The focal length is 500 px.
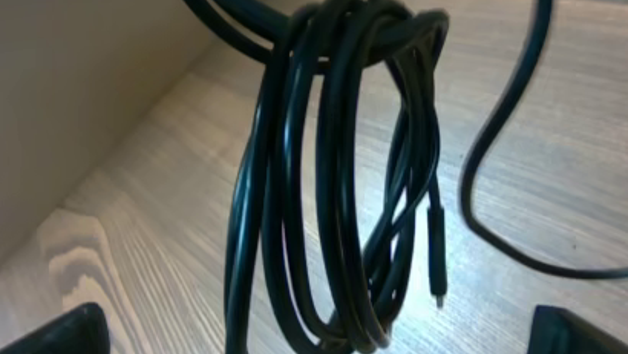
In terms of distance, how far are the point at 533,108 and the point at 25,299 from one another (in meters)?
0.719

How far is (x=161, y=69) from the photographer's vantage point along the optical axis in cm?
85.6

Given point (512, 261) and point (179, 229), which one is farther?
point (179, 229)

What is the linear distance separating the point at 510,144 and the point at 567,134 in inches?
1.95

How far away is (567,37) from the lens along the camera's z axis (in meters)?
0.498

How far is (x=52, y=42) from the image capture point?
0.732 m

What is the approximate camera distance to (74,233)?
0.765 metres

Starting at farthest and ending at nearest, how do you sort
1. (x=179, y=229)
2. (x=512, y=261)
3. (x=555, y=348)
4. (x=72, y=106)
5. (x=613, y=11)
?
1. (x=72, y=106)
2. (x=179, y=229)
3. (x=613, y=11)
4. (x=512, y=261)
5. (x=555, y=348)

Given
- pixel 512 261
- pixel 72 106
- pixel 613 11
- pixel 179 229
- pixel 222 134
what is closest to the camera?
pixel 512 261

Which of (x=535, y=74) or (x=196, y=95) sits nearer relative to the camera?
(x=535, y=74)

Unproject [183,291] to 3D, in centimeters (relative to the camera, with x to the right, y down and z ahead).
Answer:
(-14.8, 12.9, 57.4)

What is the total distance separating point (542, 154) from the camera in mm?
441

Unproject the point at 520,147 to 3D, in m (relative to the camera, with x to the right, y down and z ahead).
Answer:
(0.192, -0.027, 0.456)

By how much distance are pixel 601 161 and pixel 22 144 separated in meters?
0.776

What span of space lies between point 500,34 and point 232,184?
14.52 inches

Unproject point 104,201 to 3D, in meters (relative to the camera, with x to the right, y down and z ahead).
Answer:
(-0.320, 0.037, 0.771)

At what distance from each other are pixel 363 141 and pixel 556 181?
212mm

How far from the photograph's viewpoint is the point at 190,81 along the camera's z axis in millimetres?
854

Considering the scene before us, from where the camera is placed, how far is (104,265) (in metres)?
0.675

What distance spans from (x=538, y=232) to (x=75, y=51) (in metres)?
0.694

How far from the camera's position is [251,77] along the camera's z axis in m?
0.763

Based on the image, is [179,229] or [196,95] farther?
[196,95]

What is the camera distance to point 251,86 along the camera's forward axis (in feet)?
2.445
